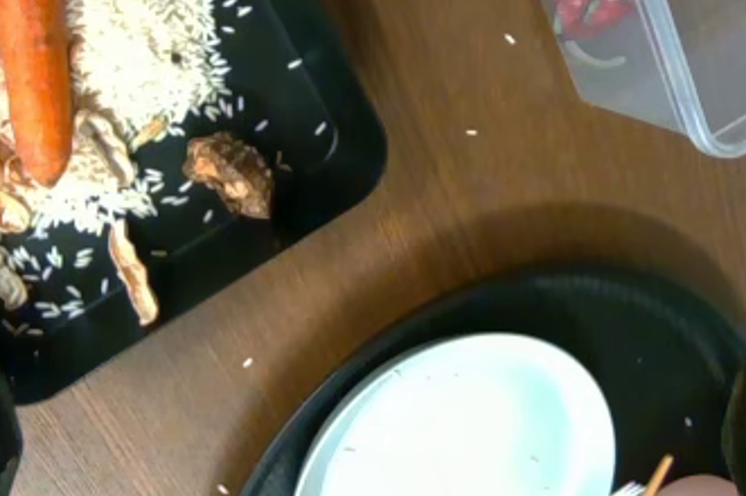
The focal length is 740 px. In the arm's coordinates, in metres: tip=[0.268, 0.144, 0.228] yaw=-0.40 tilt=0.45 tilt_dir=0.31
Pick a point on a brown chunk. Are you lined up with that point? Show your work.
Brown chunk: pixel (228, 167)
Spot straight below the gripper: (186, 140)
Offset right in the picture ≈ 0.015 m
Offset up in the picture ≈ -0.010 m
Picture right, in the arm's axes = (cos(yaw), sin(yaw)) = (cos(-0.40), sin(-0.40)) = (0.921, -0.389)
Picture up, in the arm's axes = (-sin(yaw), cos(yaw)) = (0.389, 0.921)
Move = offset right × picture right + offset up × picture up = 0.015 × (0.921, -0.389) + (-0.010) × (0.389, 0.921) = (0.010, -0.015) m
Target = tip + move = (0.268, 0.144) + (0.010, -0.015) = (0.278, 0.129) m
Length of the move = √(0.010² + (-0.015)²) = 0.018 m
Lined up (within 0.02 m)? 0.018 < 0.02, so yes
